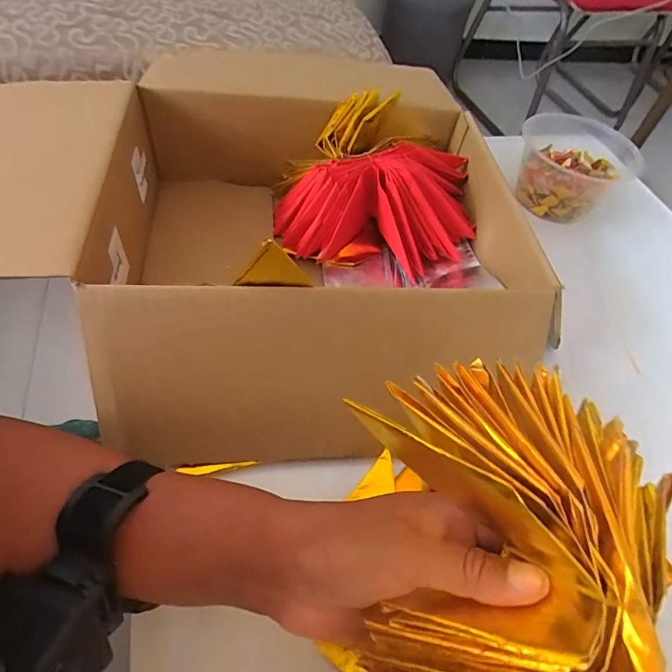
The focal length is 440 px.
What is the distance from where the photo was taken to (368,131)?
0.456m

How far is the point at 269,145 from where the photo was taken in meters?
0.484

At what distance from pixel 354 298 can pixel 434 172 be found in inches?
8.09

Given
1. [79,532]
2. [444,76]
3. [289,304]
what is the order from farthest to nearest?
[444,76], [289,304], [79,532]

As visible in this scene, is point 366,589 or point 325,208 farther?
point 325,208

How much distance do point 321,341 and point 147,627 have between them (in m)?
0.205

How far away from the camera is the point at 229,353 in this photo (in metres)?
0.313

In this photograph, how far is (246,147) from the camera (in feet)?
1.598

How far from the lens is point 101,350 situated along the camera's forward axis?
295mm

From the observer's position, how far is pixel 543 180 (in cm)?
52.9

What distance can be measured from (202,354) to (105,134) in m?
0.280

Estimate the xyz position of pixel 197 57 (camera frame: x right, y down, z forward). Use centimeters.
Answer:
(-27.4, -55.3, 88.2)

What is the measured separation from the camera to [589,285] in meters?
0.502

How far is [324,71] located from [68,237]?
67.0 centimetres

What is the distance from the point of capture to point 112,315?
28.4 cm

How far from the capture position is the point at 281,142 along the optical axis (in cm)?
47.9

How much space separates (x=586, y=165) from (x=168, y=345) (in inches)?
21.16

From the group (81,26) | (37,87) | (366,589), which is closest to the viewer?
(366,589)

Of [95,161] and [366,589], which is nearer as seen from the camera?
[366,589]

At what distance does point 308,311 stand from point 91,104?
293mm

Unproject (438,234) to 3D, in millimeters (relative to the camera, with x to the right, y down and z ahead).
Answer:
(97, -97, 423)

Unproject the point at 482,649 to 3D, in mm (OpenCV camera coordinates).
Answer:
(54, 115, 164)

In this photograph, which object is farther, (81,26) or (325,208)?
(81,26)
